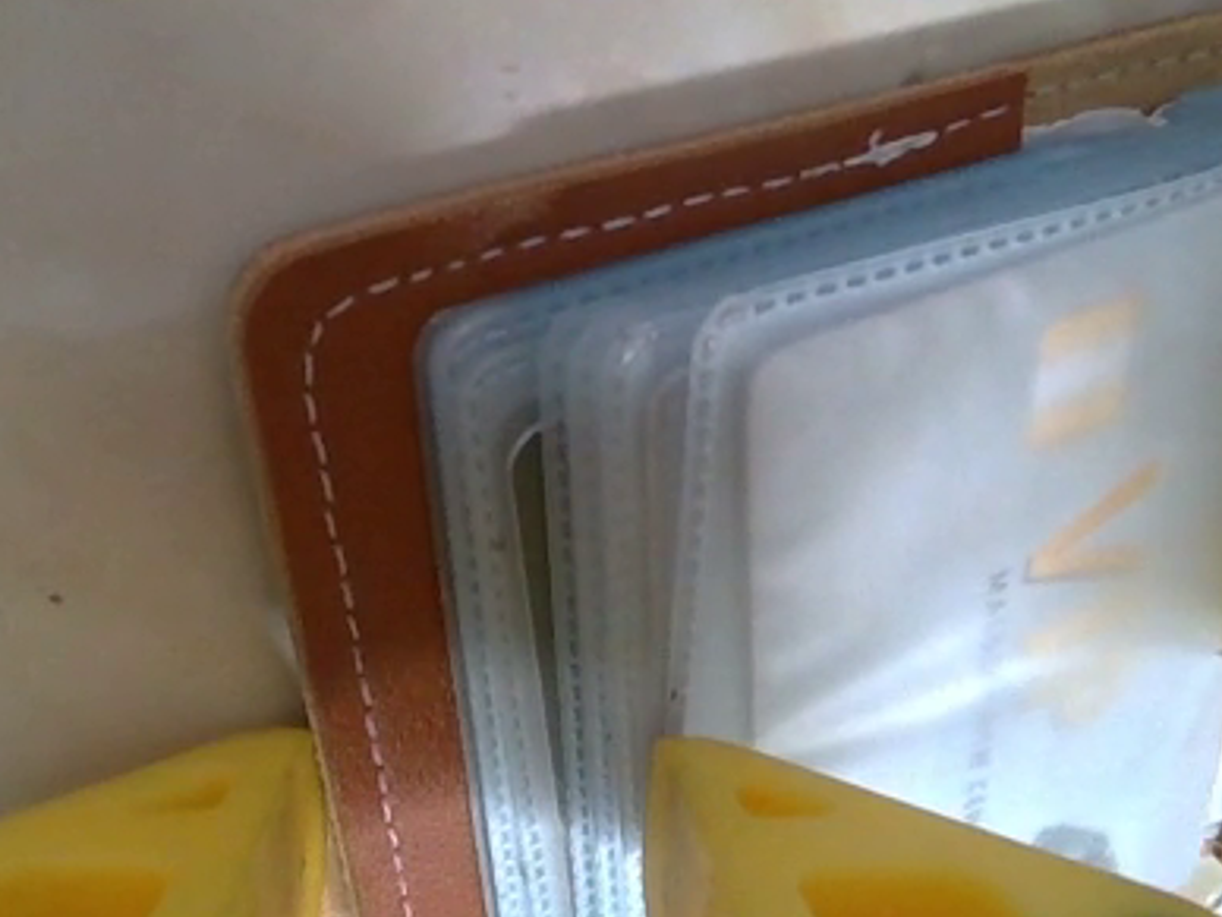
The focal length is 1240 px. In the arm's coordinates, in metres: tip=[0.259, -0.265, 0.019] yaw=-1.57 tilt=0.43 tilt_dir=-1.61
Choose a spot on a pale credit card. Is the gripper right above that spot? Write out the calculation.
Pale credit card: pixel (999, 524)
Going straight down, the gripper lands at: (484, 794)
Offset right in the picture ≈ 0.037 m
Offset up in the picture ≈ 0.020 m
Picture right, in the arm's axes = (cos(yaw), sin(yaw)) = (cos(-1.57), sin(-1.57)) = (0.001, -1.000)
Picture up, in the arm's axes = (-sin(yaw), cos(yaw)) = (1.000, 0.001)
Move = offset right × picture right + offset up × picture up = 0.037 × (0.001, -1.000) + 0.020 × (1.000, 0.001) = (0.020, -0.037) m
New position = tip + move = (0.259, -0.265) + (0.020, -0.037) = (0.279, -0.302) m
Distance to move = √(0.020² + (-0.037)²) = 0.042 m
Lined up (within 0.02 m)? 0.042 ≥ 0.02, so no
